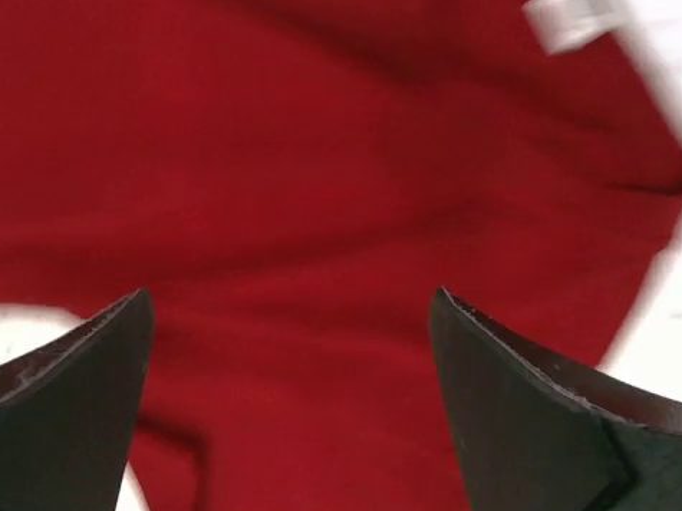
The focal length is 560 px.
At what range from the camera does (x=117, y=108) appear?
0.290 metres

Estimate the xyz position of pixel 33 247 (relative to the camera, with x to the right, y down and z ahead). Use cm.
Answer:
(-17.9, -0.4, 31.3)

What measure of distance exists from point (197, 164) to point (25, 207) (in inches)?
4.53

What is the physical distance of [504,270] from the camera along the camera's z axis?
265 mm

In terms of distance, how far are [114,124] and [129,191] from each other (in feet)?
0.124

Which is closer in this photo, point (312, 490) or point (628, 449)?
point (628, 449)

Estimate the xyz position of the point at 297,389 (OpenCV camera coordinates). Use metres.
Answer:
(-0.023, 0.069, 0.291)

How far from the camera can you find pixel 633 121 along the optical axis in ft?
0.797

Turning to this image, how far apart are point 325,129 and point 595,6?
0.128 meters

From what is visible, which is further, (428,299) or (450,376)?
(428,299)

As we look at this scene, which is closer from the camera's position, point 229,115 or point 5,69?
point 229,115

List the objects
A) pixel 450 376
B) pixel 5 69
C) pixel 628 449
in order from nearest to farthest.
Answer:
pixel 628 449 → pixel 450 376 → pixel 5 69

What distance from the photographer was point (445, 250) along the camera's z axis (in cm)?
26.8

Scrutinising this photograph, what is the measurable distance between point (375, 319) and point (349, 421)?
5.5 centimetres

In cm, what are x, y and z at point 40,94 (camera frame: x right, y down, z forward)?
(-17.0, -9.1, 30.0)

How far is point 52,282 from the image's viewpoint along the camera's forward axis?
31.2 cm

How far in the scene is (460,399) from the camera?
0.127 m

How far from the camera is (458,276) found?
0.269 meters

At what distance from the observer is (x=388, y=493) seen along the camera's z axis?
29.4 centimetres

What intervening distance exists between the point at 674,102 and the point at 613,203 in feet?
0.156

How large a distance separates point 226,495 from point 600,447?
11.17 inches

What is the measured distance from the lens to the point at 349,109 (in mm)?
266

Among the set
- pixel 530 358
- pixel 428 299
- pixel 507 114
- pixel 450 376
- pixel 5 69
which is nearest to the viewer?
pixel 530 358
